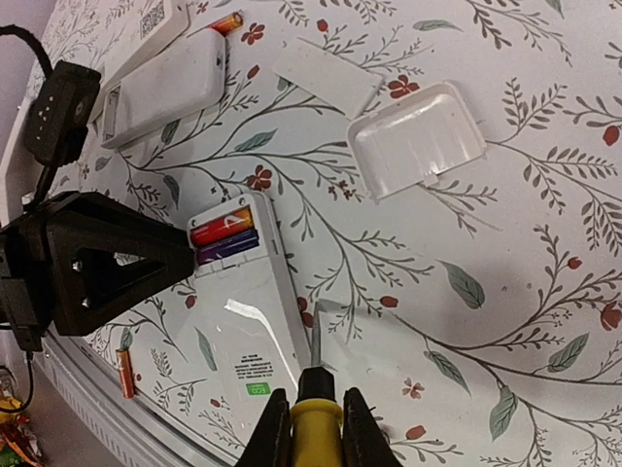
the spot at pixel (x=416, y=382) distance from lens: 0.140 metres
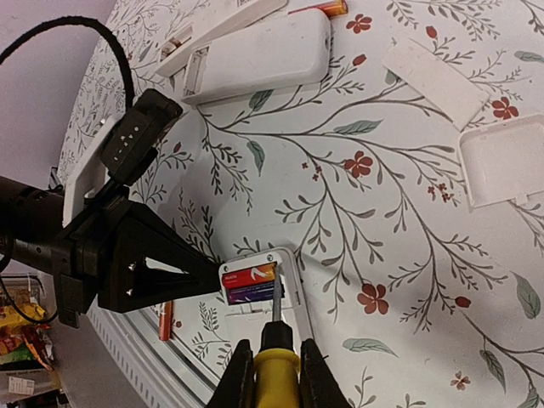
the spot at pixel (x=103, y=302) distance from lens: 0.164 metres
